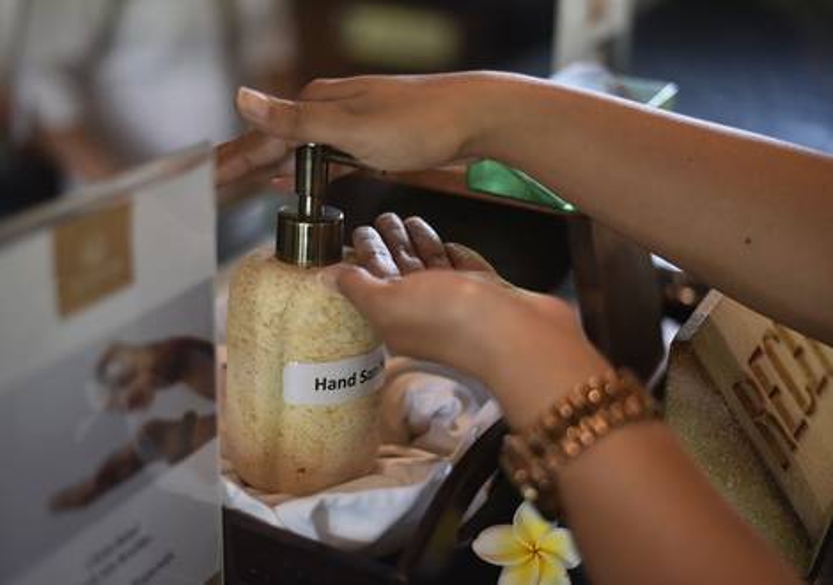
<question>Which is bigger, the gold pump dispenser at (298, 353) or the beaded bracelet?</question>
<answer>The gold pump dispenser.</answer>
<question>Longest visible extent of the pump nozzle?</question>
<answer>6.4 centimeters.</answer>
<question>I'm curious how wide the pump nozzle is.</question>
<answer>3.3 centimeters.</answer>
